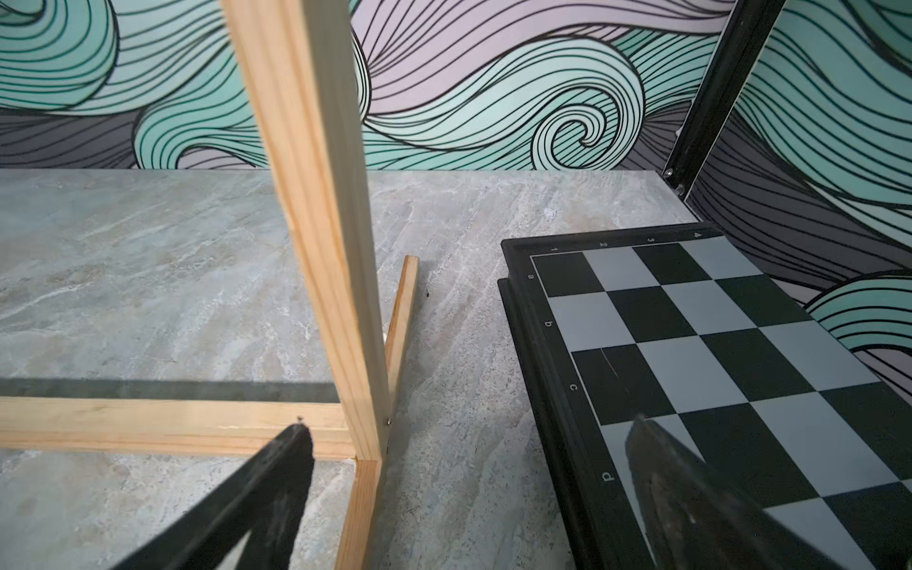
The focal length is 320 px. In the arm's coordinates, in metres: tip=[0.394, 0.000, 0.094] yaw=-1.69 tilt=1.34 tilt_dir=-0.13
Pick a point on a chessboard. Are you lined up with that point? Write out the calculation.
Chessboard: pixel (691, 345)
Where the gripper would land if it went straight down: (463, 549)
Error right in the picture ~ 0.133 m
Error up in the picture ~ 0.082 m
Picture right, in the arm's axes = (cos(yaw), sin(yaw)) = (cos(-1.69), sin(-1.69)) = (-0.119, -0.993)
Picture up, in the arm's axes = (-sin(yaw), cos(yaw)) = (0.993, -0.119)
Move = error right * picture right + error up * picture up = 0.133 * (-0.119, -0.993) + 0.082 * (0.993, -0.119) = (0.066, -0.142) m
Target = tip + move = (0.394, 0.000) + (0.066, -0.142) = (0.460, -0.142) m
Distance to move = sqrt(0.066**2 + (-0.142)**2) = 0.157 m
Lined up (within 0.02 m)? 0.157 >= 0.02, so no
